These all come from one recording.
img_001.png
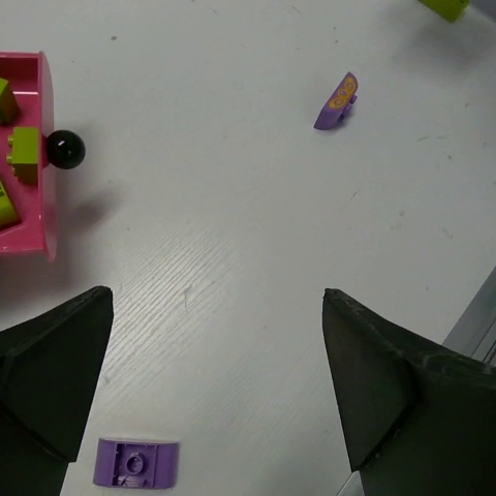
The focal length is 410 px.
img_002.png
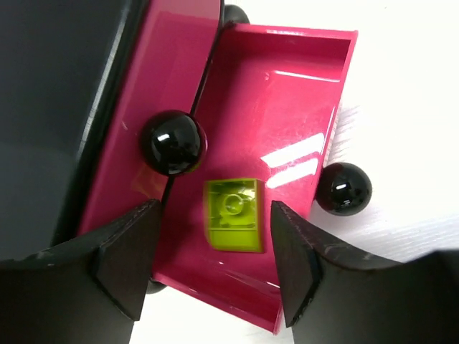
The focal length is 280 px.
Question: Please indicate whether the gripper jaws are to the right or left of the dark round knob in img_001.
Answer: right

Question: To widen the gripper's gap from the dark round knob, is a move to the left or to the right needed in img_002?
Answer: left

